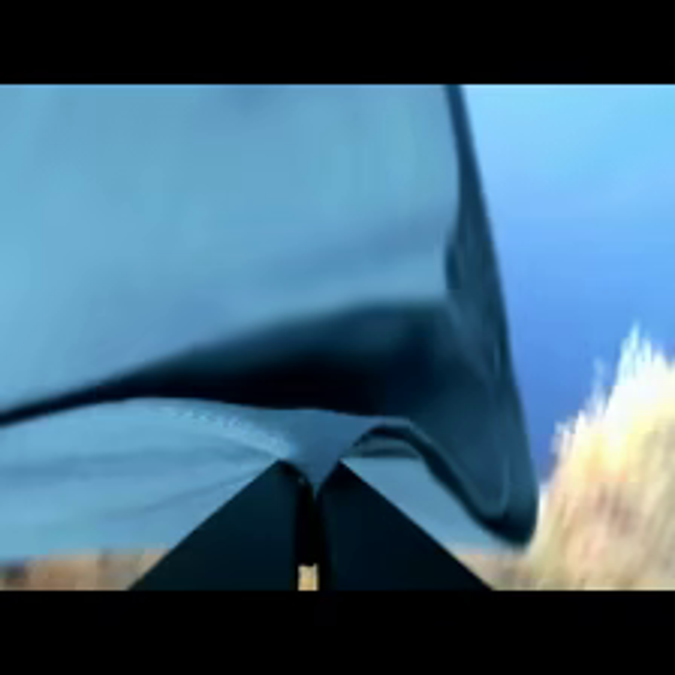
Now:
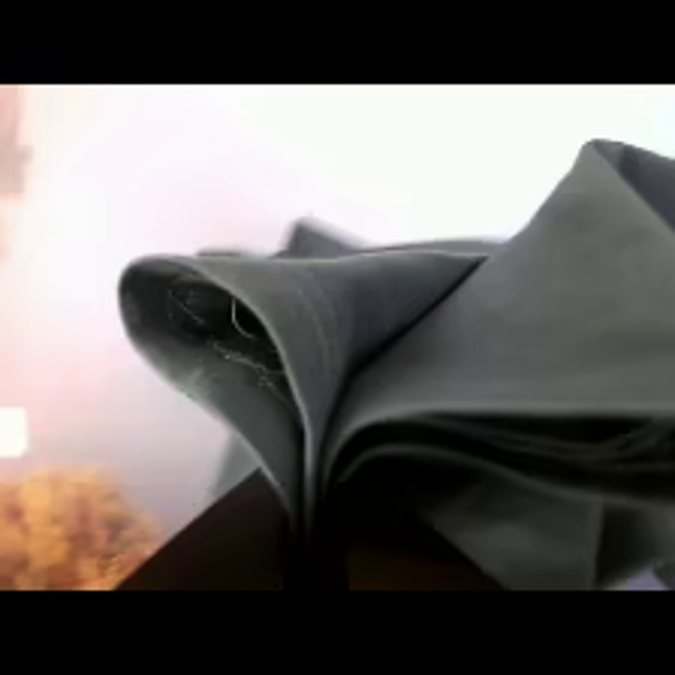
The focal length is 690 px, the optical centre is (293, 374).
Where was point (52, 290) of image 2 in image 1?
out of view
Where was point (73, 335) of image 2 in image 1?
out of view
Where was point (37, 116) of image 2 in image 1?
out of view
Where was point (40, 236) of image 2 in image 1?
out of view
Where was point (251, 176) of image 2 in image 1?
out of view
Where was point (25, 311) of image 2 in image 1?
out of view
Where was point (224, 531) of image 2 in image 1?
on the gripper
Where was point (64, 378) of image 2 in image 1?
out of view
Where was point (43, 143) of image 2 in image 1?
out of view
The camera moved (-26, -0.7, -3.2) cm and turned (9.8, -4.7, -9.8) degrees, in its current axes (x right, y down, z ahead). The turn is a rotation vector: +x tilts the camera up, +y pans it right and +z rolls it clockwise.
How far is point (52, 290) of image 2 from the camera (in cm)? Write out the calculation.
In image 1: out of view, so can't triangulate
Estimated depth ≈ 56.7 cm
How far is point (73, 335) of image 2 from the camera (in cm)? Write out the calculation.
In image 1: out of view, so can't triangulate
Estimated depth ≈ 55.7 cm
